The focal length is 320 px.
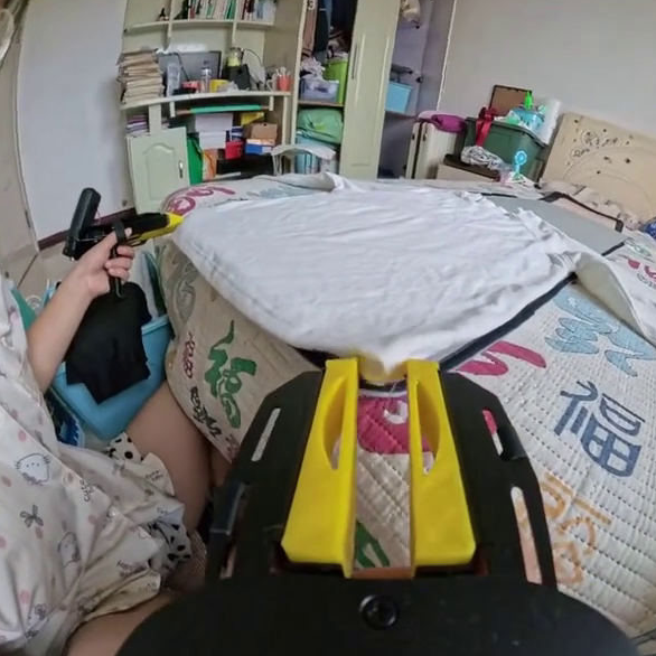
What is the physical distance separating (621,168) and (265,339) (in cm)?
322.7

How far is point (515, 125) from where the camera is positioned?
2221 millimetres

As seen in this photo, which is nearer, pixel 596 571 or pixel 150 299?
pixel 596 571

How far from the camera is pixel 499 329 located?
0.378m

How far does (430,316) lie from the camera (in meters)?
0.355

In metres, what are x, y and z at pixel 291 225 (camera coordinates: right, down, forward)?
(-0.074, -0.199, 0.613)

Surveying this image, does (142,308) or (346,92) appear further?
(346,92)

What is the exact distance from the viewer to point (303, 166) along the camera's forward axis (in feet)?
11.093

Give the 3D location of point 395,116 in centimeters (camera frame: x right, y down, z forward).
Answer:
(75.8, -277.7, 364.5)

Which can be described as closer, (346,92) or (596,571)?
(596,571)

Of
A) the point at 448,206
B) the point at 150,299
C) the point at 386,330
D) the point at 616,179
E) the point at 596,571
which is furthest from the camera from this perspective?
the point at 616,179

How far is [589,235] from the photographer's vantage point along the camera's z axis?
3.140ft

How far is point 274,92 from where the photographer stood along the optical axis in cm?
281.5

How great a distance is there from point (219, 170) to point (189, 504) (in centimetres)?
357.4

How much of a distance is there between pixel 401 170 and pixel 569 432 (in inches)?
176.18

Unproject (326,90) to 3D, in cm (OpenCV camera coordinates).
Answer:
(-12.8, -262.6, 304.1)

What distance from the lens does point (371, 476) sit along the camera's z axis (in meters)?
0.258

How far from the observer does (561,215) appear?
1.225 metres

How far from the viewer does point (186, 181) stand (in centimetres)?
291.2

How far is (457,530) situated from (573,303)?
589mm

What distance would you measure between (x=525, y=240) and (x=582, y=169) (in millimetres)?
2646

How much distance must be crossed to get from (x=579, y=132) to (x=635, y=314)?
9.797ft

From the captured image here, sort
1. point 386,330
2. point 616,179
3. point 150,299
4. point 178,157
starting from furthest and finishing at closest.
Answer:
point 178,157, point 616,179, point 150,299, point 386,330
